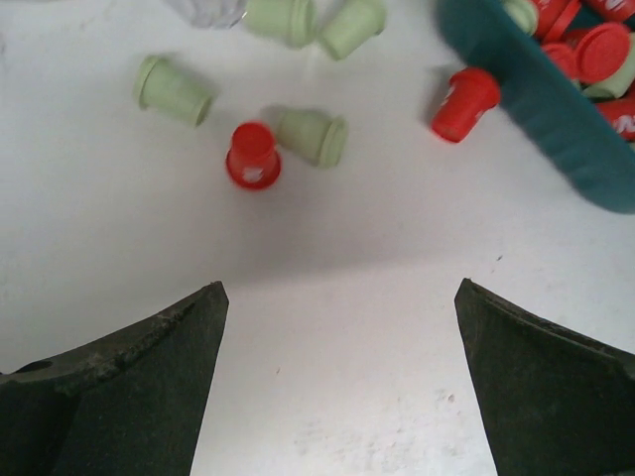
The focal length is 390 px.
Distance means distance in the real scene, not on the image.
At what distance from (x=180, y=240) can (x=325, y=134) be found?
0.378ft

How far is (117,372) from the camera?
2.90 inches

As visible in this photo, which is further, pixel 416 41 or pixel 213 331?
pixel 416 41

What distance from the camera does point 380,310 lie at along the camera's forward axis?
255mm

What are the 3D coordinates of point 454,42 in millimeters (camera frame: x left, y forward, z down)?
(-99, 279, -143)

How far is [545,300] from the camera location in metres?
0.265

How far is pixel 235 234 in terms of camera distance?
25.5cm

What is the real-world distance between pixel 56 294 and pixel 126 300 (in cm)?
4.3

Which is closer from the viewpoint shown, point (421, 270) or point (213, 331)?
point (213, 331)

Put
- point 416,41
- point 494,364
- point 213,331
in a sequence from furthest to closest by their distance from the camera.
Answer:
point 416,41, point 213,331, point 494,364

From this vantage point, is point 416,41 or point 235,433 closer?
point 235,433

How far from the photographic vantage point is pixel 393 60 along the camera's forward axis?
0.287 meters

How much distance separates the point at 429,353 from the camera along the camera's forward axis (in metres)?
0.251

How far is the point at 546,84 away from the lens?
0.232 m

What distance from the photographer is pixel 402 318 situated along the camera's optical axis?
25.5 centimetres

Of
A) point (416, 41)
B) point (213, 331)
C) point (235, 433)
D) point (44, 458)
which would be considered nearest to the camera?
point (44, 458)

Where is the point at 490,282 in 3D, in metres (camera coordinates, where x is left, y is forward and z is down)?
(-0.117, 0.264, 0.029)

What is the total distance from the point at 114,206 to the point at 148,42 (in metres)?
0.121

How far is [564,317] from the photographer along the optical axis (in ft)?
0.868

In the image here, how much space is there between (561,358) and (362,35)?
254 millimetres

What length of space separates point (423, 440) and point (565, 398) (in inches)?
7.43

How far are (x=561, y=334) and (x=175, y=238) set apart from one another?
0.733 feet

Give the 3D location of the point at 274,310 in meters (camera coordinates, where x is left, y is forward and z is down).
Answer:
(0.028, 0.249, 0.045)
